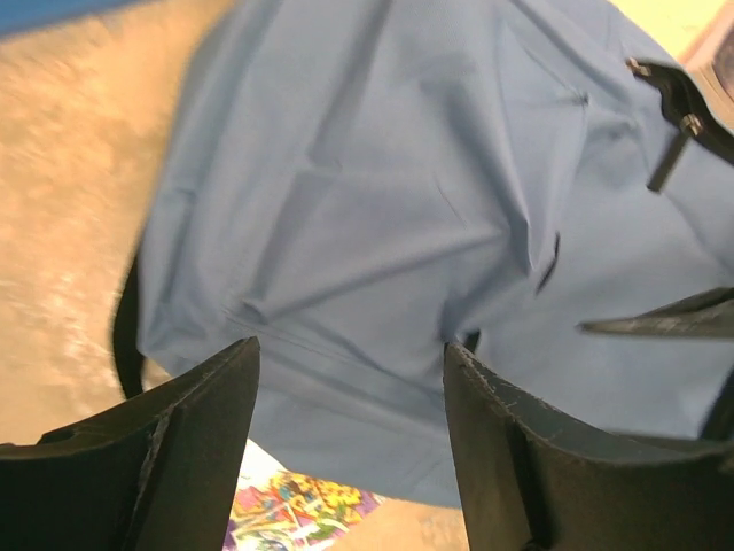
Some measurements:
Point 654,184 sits 316 mm from the camera.
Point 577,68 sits 283 mm from the camera.
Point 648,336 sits 176 mm from the camera.
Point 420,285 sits 252 mm from the camera.
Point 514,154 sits 235 mm from the camera.
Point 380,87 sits 230 mm from the camera.
